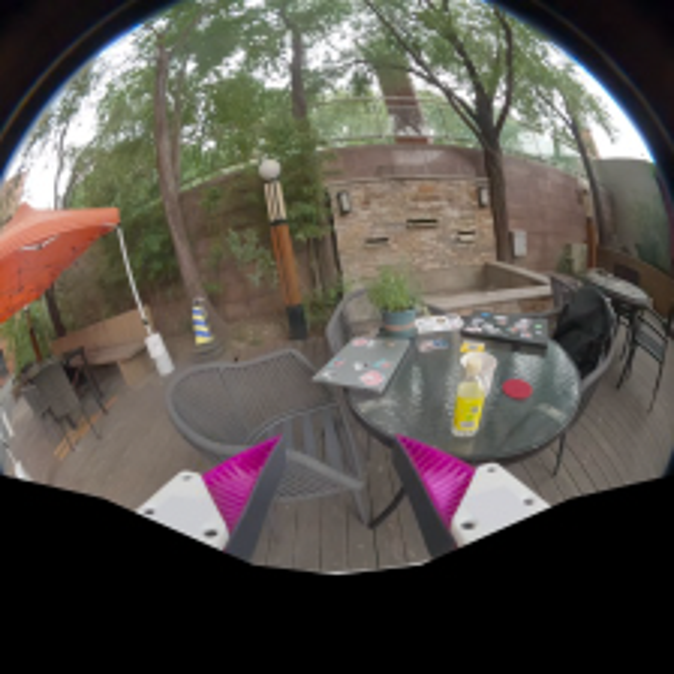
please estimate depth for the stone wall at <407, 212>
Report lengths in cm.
333.8
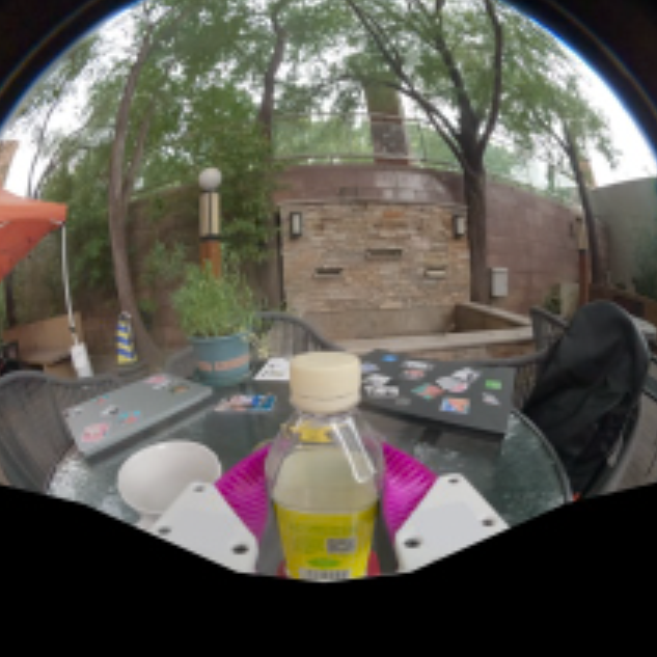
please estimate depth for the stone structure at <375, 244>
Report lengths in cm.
324.6
